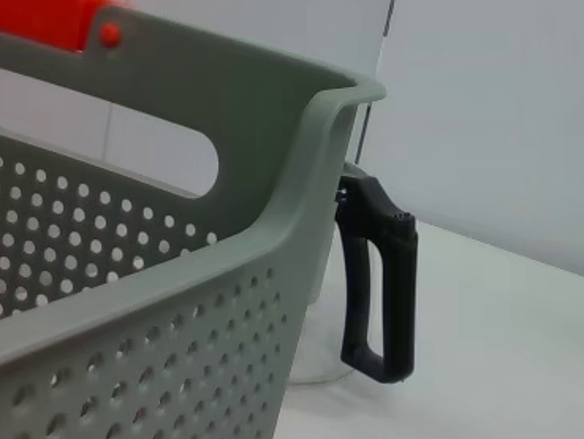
Query: Find the black handle in the image. Is the grey-green storage bin @ x=89, y=409 to the right or left of it? Return JSON.
Result: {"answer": "left"}
Query: Does moving the black handle to where the grey-green storage bin @ x=89, y=409 is mean moving it farther from the camera or closer to the camera? Return JSON.
Result: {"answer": "closer"}
Query: which way does the grey-green storage bin @ x=89, y=409 move in the image to get to the black handle, up or down? Return JSON.
Result: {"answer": "up"}
